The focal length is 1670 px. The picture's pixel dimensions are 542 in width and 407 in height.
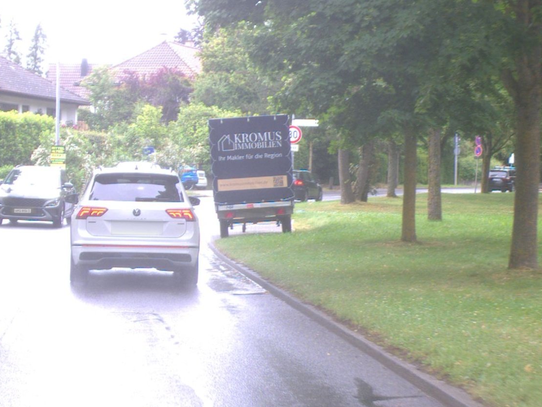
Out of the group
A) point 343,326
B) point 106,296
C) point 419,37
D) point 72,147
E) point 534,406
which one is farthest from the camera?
point 72,147

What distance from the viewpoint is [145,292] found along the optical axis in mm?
22214

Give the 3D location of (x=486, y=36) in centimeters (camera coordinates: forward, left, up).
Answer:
(1859, -240, 185)

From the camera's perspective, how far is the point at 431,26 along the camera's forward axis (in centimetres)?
1855

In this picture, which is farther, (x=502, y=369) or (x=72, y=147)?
(x=72, y=147)

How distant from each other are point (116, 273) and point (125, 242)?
1.42 feet

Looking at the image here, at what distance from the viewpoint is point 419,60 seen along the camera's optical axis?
18887 millimetres

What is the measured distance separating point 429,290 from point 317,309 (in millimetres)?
1570

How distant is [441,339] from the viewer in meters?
14.1

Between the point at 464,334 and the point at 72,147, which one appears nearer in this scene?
the point at 464,334

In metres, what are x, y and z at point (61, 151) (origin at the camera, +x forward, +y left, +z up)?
(63.98, 8.05, 1.98)

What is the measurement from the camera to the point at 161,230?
22.3 meters

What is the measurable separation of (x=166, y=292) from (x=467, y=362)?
10245mm

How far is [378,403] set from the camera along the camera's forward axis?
11665mm

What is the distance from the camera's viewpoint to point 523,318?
16.1 metres

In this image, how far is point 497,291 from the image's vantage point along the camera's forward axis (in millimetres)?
19643

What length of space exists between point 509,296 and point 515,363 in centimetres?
640

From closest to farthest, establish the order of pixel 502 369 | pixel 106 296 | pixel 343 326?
pixel 502 369 → pixel 343 326 → pixel 106 296

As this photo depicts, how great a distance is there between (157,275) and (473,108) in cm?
989

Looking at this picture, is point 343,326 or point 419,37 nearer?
point 343,326

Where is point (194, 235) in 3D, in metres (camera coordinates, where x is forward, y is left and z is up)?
(22.42, 1.03, -0.43)

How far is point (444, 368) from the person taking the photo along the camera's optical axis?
40.7ft

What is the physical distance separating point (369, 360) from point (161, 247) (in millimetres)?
8298
